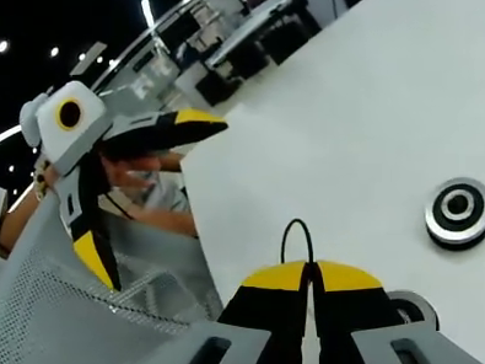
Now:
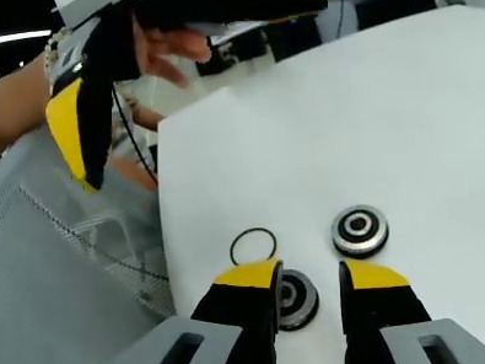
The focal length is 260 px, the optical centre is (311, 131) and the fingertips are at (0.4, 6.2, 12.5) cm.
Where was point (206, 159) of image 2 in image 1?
[240, 186]
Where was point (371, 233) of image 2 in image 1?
[478, 211]
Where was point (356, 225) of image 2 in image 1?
[456, 207]
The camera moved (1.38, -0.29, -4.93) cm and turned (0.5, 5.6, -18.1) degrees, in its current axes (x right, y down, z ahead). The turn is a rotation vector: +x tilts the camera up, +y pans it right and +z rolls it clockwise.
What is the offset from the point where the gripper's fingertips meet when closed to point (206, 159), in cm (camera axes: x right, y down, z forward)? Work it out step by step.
Same point in image 1: (240, 186)
Lens distortion: small
Without the rotation = (240, 186) rotated by (-0.5, -5.6, 18.1) degrees = (197, 161)
Shift in x = 197 - 206 = -9 px, too small to triangulate
Depth ~ 33.9 cm
Right of the camera ~ -14.5 cm
Down from the camera ~ 3.8 cm
From the fingertips = (right, down, depth) - fingertips = (-14.5, 3.8, 33.9) - (0.4, 6.2, 12.5) = (-14.9, -2.4, 21.4) cm
If I closed now, would that point be between the fingertips? no
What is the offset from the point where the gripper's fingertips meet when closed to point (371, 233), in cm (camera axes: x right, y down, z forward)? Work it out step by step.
Same point in image 1: (478, 211)
Lens distortion: too large to triangulate
Depth ~ 17.2 cm
Right of the camera ~ 4.3 cm
Down from the camera ~ 7.2 cm
From the fingertips = (right, down, depth) - fingertips = (4.3, 7.2, 17.2) - (0.4, 6.2, 12.5) = (3.9, 1.0, 4.7) cm
If I closed now, would that point be between the fingertips? no
